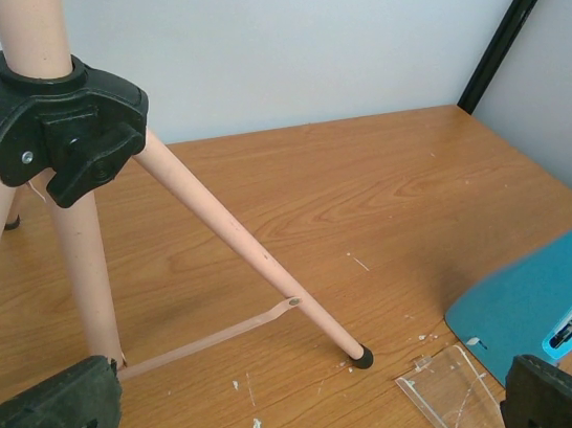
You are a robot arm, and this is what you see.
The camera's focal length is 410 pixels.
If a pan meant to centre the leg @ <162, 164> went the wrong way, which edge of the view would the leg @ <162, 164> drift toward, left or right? left
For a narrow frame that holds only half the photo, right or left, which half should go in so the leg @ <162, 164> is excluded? right
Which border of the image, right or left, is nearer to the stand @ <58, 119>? left
